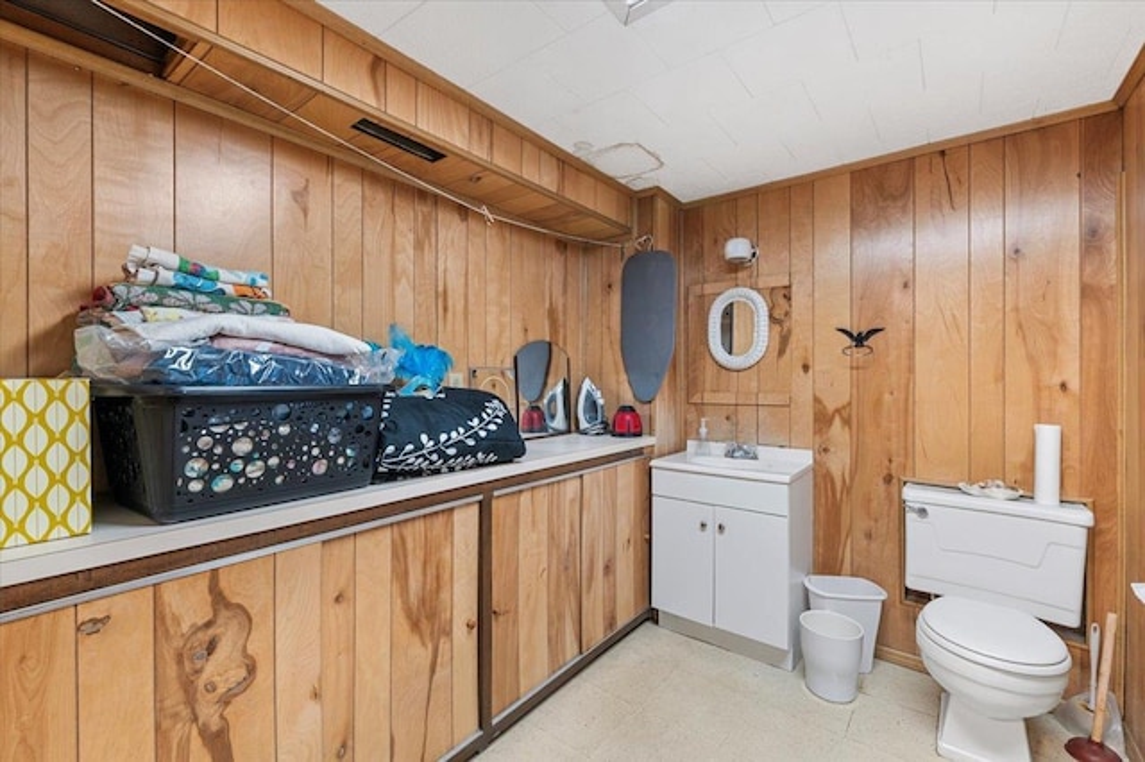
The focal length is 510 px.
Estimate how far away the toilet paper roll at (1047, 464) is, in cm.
188.0
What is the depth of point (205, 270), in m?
1.201
